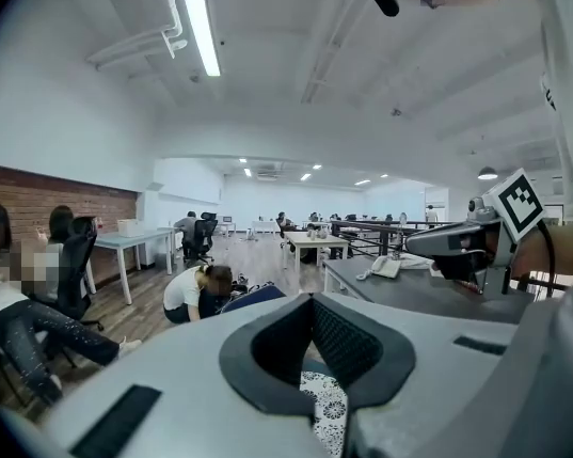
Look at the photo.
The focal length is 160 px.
Camera distance of point (271, 264) (feet)? No need to be exact. Number only.

12

Check which of point (165, 210) and point (221, 146) is farther from the camera.

point (165, 210)

Can you tell how far point (233, 146) is from the camera (feet)? No need to be exact. Number only.

9

